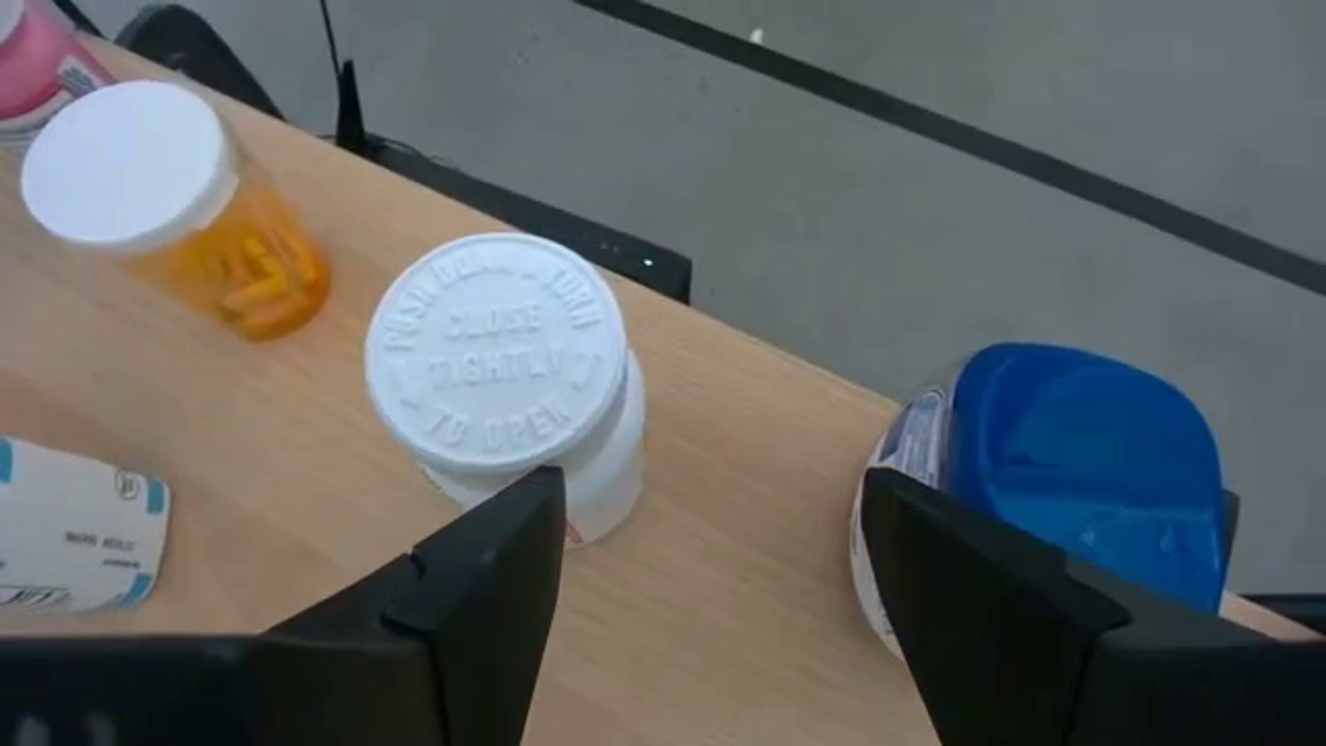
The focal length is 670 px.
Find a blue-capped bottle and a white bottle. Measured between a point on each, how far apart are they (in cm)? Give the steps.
Blue-capped bottle: at (1057, 477), depth ≈ 11.1 cm
White bottle: at (498, 374), depth ≈ 10.9 cm
Gap across the image ≈ 9.4 cm
Depth gap = 11.1 − 10.9 = 0.2 cm
Straight-line distance = √(gap across the image² + depth gap²) = √(9.4² + 0.2²) = 9.4 cm
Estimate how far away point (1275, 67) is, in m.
1.477
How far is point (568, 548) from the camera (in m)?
0.190
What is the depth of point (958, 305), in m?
1.266
